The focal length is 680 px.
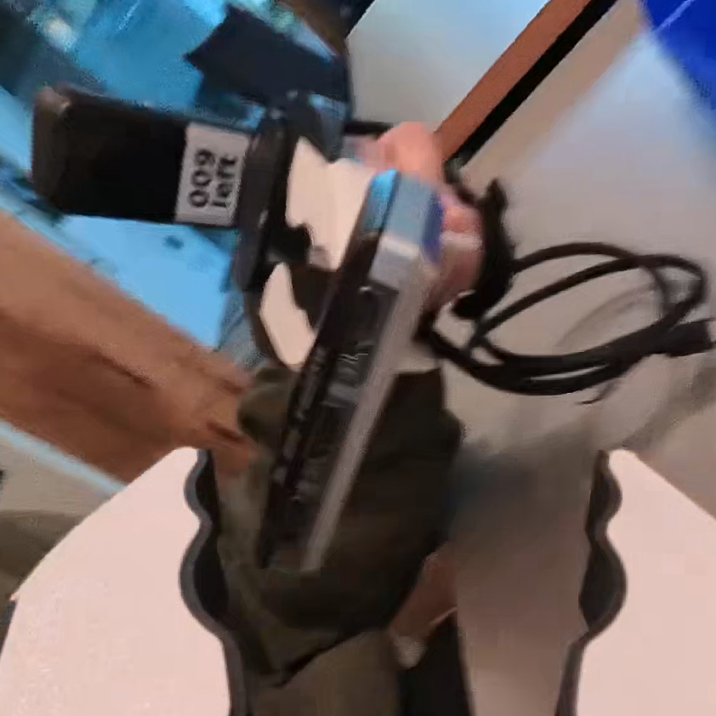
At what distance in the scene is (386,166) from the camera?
0.272 metres

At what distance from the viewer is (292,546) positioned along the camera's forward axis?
0.531 ft

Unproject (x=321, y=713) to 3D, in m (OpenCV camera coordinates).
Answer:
(-0.021, 0.200, 0.351)

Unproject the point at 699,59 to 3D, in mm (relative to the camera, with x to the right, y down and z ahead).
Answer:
(201, -166, 430)

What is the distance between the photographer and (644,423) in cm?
35.4

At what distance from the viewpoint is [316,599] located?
1.358 ft

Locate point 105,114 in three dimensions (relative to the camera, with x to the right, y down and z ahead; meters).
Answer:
(-0.091, -0.084, 0.283)

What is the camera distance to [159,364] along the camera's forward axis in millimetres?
938

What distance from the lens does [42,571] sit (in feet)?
0.304

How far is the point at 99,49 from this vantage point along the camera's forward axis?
560.3cm

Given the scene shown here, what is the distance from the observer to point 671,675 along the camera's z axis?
70 millimetres

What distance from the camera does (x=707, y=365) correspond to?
0.343m
